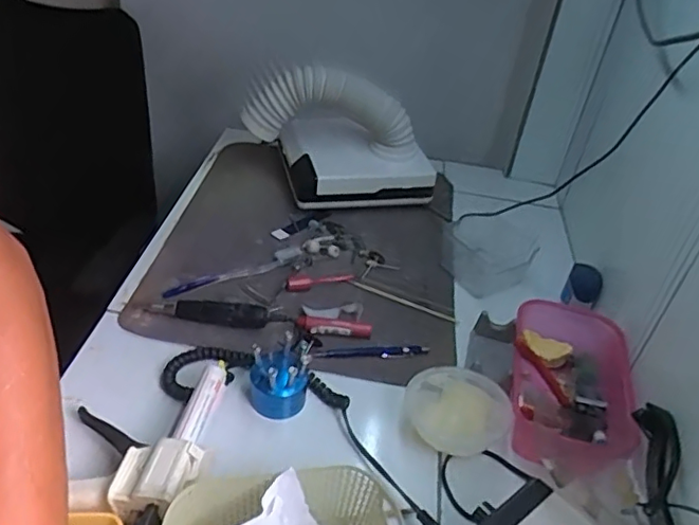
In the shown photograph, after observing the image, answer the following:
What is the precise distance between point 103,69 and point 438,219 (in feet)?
2.597

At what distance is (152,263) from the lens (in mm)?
771

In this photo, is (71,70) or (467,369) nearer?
(467,369)

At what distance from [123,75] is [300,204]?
0.579 metres

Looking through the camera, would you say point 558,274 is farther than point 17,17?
No

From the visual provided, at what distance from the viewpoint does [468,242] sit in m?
0.807

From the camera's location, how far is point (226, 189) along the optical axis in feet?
3.003

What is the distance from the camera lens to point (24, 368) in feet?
0.991

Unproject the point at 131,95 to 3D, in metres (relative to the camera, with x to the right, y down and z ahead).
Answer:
(-0.441, -0.338, 1.204)

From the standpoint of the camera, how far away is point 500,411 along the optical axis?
23.83 inches

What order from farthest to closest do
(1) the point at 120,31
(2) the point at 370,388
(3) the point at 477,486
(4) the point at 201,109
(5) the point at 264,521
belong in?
(4) the point at 201,109 > (1) the point at 120,31 > (2) the point at 370,388 > (3) the point at 477,486 > (5) the point at 264,521

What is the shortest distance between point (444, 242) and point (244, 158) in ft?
1.241

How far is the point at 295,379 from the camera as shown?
1.966ft

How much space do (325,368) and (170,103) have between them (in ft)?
3.372

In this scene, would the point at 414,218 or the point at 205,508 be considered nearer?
the point at 205,508

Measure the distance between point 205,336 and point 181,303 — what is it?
5.2 cm

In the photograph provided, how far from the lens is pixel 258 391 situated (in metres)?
0.611

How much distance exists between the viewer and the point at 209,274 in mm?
758

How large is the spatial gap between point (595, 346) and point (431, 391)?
203 mm

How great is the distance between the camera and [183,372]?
63.1cm

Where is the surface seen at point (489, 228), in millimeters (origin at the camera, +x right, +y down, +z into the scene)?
(185, -46, 813)

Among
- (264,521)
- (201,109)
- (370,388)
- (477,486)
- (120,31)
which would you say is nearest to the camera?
(264,521)

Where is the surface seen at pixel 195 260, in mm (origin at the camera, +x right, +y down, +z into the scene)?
(-201, -2, 776)
